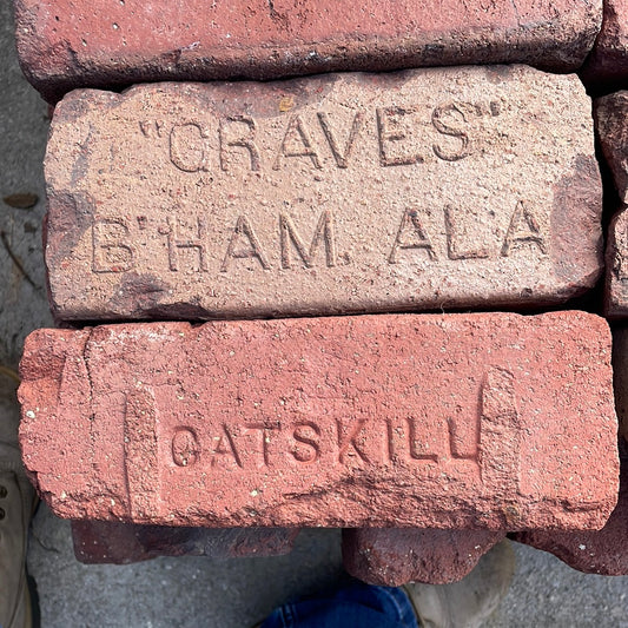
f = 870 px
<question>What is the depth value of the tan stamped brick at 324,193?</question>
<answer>Estimated at 0.309 m.</answer>
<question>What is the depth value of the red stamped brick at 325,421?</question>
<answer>Estimated at 0.304 m.</answer>
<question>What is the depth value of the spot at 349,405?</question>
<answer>Estimated at 0.303 m.</answer>
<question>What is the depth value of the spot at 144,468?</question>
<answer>Estimated at 0.307 m.</answer>
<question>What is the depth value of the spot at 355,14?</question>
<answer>Estimated at 0.306 m.</answer>
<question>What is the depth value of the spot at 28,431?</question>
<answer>Estimated at 0.312 m.</answer>
